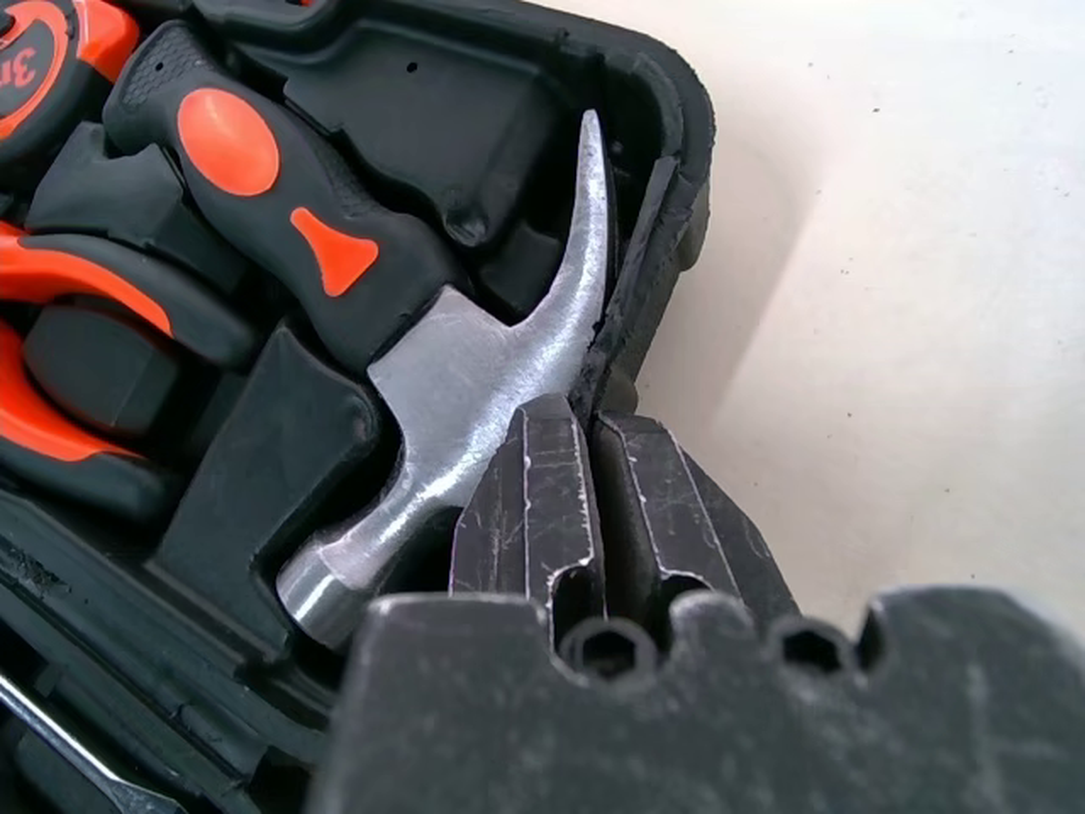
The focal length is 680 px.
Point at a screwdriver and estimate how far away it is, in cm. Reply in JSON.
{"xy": [363, 267], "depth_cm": 12.2}
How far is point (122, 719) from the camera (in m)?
0.105
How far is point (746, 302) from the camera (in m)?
0.134
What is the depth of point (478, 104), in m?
0.111
